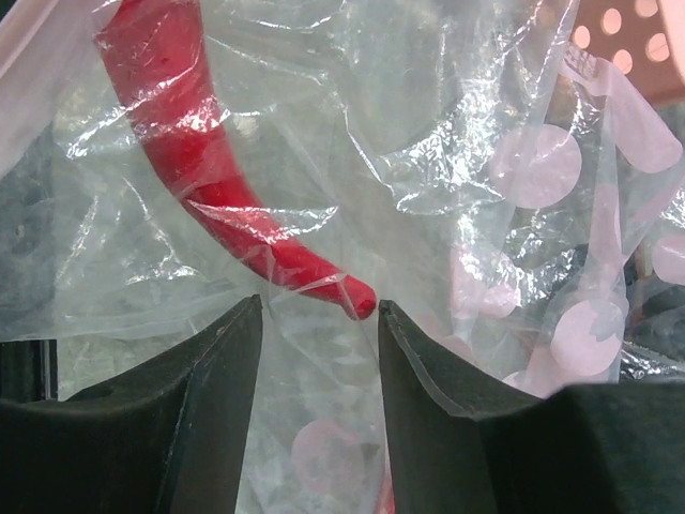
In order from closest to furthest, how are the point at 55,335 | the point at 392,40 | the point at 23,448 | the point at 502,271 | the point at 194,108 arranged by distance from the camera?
the point at 23,448, the point at 194,108, the point at 502,271, the point at 55,335, the point at 392,40

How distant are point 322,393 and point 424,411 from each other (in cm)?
14.1

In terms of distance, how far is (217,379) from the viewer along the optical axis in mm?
94

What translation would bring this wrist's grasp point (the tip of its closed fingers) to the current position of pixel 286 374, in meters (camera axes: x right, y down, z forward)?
(-0.016, 0.033, 0.052)

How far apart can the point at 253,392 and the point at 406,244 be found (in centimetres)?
9.2

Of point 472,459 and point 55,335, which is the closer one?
point 472,459

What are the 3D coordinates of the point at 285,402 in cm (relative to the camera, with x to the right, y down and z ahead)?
(-2.5, 6.3, 20.2)

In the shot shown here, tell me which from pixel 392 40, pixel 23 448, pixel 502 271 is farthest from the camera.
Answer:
pixel 392 40

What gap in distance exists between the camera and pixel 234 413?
109mm

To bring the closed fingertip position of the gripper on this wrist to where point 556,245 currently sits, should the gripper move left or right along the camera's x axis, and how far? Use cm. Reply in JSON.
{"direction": "right", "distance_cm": 7.6}

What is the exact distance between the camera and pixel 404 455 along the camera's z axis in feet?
0.297

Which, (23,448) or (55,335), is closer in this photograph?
(23,448)

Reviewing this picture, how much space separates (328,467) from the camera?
20.9cm

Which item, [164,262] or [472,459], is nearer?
[472,459]

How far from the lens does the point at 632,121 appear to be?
147mm

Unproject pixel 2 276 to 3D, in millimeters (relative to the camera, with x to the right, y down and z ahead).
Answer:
(-126, 7, 168)

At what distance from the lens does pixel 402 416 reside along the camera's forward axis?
0.302 feet

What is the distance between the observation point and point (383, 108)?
0.202 metres

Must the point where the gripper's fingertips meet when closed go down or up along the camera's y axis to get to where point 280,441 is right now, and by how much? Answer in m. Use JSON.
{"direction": "down", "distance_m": 0.063}

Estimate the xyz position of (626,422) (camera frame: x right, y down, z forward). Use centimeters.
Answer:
(2.0, 1.1, 3.2)

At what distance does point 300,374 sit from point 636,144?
0.499ft

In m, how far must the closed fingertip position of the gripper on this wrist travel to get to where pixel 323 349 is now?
0.058

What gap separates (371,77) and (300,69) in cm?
3.1

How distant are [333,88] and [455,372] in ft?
0.477

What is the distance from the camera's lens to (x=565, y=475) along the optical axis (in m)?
0.035

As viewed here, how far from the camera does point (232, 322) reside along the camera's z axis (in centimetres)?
12.1

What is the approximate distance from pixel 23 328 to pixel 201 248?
0.073 meters
